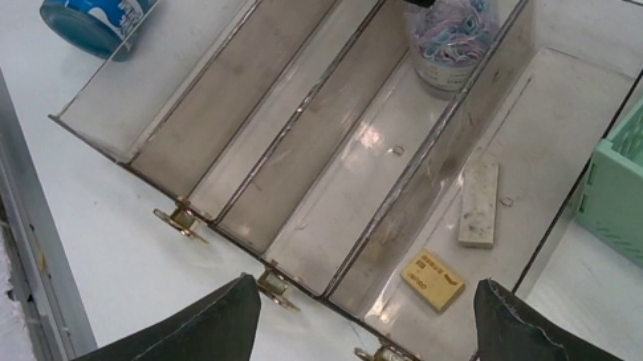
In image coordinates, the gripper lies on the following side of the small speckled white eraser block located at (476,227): left.
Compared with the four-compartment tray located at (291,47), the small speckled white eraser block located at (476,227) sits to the right in the photo.
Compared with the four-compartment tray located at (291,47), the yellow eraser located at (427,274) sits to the right in the photo.
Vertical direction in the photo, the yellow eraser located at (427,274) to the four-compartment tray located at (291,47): up.
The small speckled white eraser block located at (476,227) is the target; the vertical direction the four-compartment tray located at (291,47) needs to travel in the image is down.
